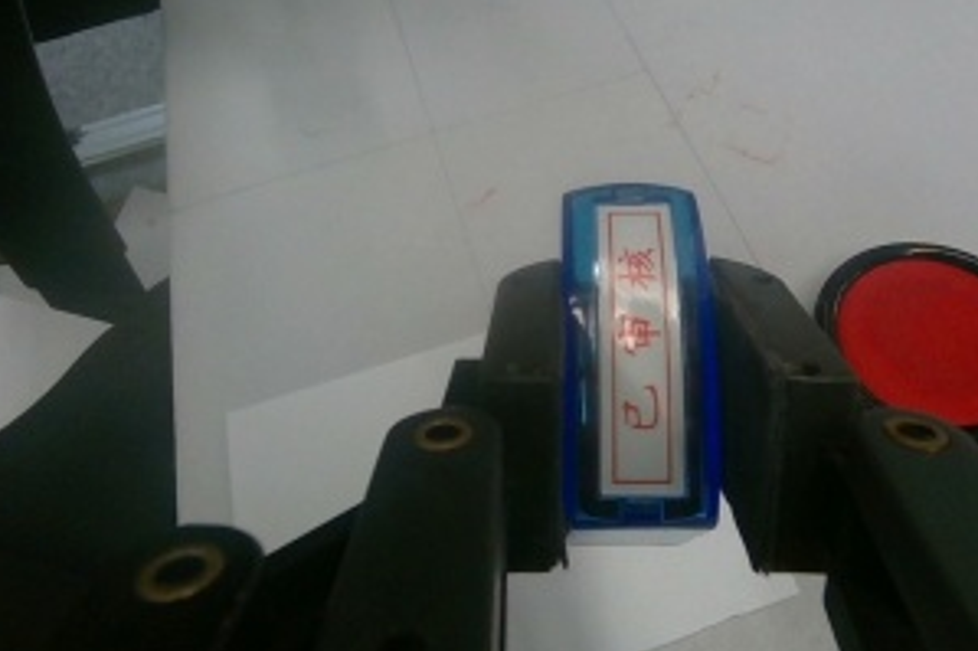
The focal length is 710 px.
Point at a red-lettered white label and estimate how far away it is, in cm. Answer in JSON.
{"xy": [636, 263], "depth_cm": 9.3}
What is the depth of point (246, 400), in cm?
23.0
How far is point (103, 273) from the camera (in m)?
0.465
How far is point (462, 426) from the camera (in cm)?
7.2
